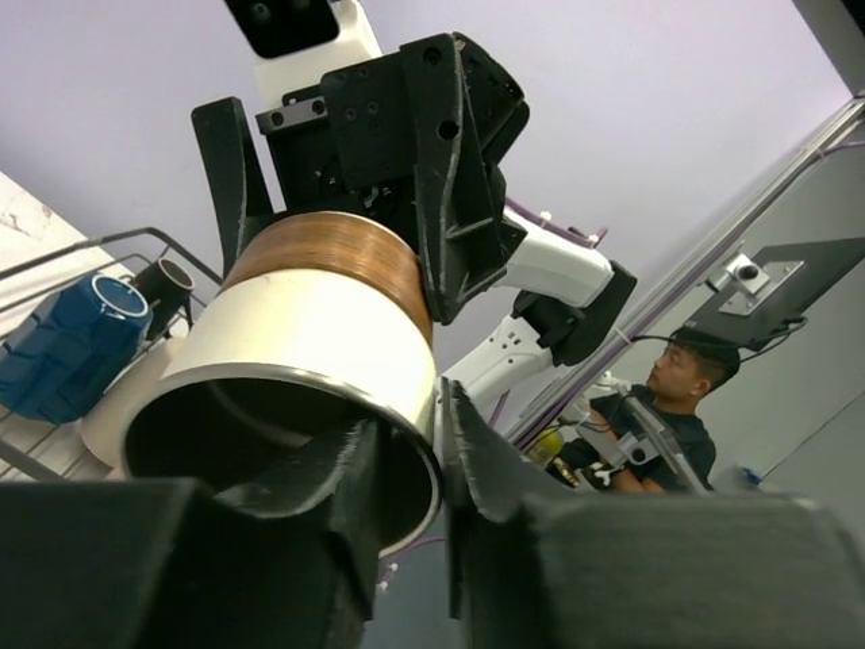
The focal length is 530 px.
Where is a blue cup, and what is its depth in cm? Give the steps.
Position in the image: (68, 345)
Endpoints: (14, 412), (128, 284)
Apparent size = √((128 − 14)² + (412 − 284)²) = 171 px
Actual size ≈ 12.9 cm
Distance from the camera = focal length × actual size ÷ apparent size = 530 × 12.9 ÷ 171 = 40.0 cm
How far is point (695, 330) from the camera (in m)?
0.957
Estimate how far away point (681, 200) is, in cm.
83.8
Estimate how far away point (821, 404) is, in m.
2.899
